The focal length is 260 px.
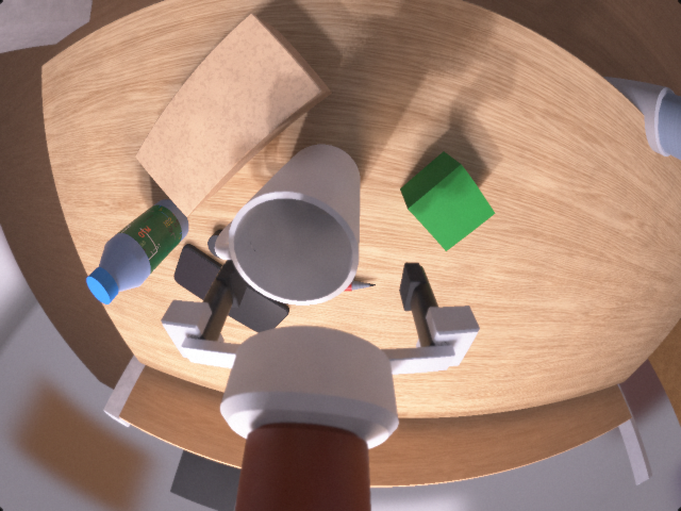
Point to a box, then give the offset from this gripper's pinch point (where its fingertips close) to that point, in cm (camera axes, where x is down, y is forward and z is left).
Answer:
(229,112), offset (-10.0, -1.2, 5.8)

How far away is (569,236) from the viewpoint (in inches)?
8.81

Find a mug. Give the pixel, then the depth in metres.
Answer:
(300, 232), 0.201 metres

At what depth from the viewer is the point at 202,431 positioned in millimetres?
429

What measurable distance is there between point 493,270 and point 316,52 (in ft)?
0.897

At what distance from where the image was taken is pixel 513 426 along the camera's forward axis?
0.486m

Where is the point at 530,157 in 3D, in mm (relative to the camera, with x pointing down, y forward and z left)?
(-90, 186, -174)

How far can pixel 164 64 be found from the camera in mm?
157

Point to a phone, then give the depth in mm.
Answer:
(253, 303), 300 mm

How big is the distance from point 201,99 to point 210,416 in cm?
60.4

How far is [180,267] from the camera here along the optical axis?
0.279m

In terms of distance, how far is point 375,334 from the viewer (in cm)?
32.7

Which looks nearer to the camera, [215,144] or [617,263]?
[215,144]

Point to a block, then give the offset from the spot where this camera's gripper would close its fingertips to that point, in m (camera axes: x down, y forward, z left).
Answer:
(446, 200), offset (-0.051, 0.028, -0.087)

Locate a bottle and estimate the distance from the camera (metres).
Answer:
(137, 250), 0.179 metres

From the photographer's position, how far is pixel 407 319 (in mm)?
307

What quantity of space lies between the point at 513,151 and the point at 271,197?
21.0 centimetres

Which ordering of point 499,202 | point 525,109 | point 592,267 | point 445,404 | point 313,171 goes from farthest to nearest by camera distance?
point 445,404 > point 592,267 > point 499,202 > point 525,109 > point 313,171

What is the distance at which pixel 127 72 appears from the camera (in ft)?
0.512

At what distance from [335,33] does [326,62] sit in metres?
0.026

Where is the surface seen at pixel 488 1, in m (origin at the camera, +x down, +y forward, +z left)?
(-0.897, 0.506, -0.524)

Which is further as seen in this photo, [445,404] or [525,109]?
[445,404]
